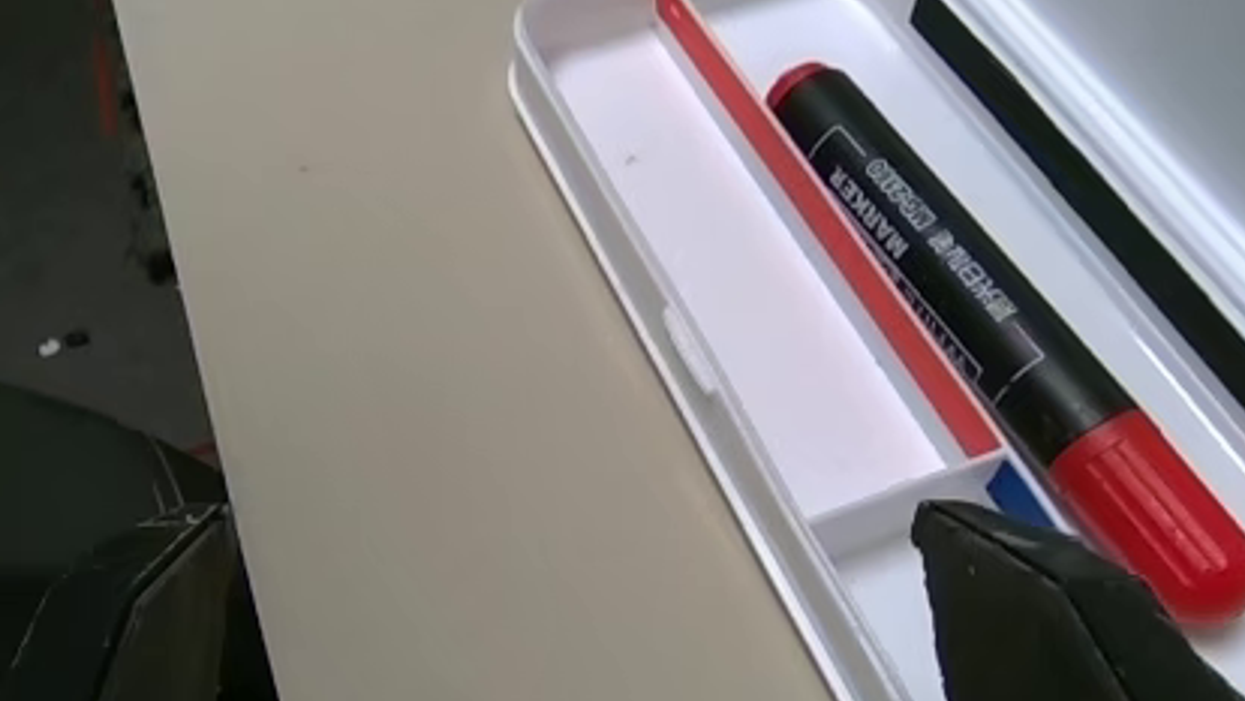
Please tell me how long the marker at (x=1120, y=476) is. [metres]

I'd put the marker at (x=1120, y=476) at 0.121 m.

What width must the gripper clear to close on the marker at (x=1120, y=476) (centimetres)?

Around 1.7 cm, I'd say.

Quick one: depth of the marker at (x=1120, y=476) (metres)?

0.178 m from the camera.

